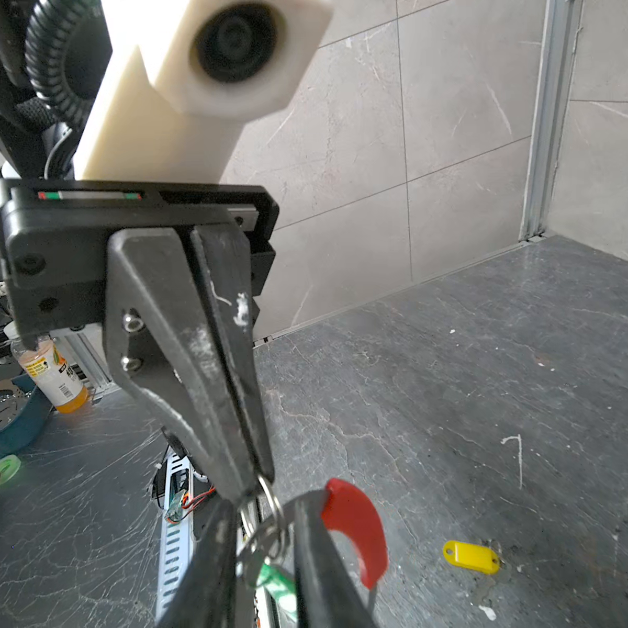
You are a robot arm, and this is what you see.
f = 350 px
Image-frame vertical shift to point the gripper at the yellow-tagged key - Down.
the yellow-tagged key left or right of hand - Right.
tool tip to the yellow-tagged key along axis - 147 mm.
